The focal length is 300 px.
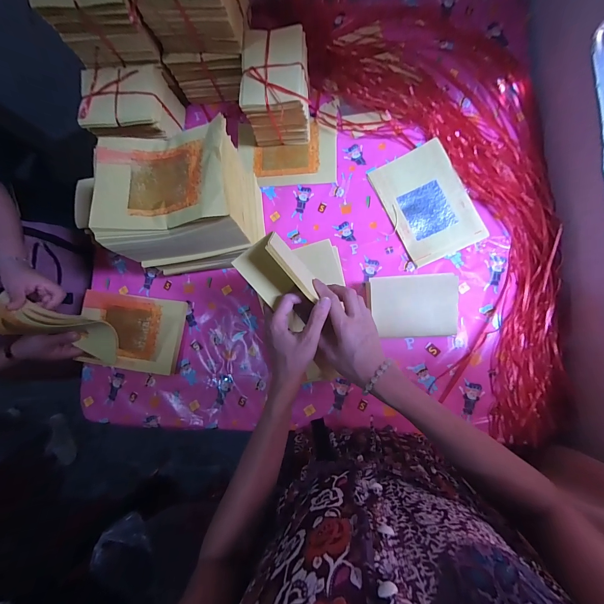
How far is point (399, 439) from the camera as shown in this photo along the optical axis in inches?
19.25

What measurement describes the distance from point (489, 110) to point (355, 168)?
30.6cm

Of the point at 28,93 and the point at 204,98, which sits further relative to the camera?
the point at 28,93

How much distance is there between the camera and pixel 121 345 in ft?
2.15

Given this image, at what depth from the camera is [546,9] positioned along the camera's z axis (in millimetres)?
613

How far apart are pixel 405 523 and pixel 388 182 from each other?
2.017ft

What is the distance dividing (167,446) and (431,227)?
1.46 meters

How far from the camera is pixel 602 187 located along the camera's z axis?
49.5cm

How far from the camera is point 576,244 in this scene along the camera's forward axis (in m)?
0.55

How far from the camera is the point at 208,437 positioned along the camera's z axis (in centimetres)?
155.5

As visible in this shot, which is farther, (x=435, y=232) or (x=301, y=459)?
(x=435, y=232)

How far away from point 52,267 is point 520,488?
0.90m

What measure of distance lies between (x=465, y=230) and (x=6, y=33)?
79.98 inches

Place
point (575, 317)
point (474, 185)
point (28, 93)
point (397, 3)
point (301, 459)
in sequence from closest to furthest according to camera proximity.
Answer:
point (301, 459) → point (575, 317) → point (474, 185) → point (397, 3) → point (28, 93)

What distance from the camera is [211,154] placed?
1.493 feet

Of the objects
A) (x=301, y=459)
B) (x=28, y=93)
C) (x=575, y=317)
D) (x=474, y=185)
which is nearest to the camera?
(x=301, y=459)

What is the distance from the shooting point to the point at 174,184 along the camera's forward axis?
0.49 meters

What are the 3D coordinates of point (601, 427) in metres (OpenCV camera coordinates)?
(0.483, 0.201, 0.490)

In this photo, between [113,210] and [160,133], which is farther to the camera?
[160,133]

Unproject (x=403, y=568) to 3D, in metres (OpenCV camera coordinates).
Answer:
(0.072, 0.190, 0.217)

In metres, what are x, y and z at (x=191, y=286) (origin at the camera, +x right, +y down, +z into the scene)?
(-0.250, -0.034, 0.689)

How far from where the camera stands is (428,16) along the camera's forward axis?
68.9 centimetres

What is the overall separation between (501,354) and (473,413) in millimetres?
126
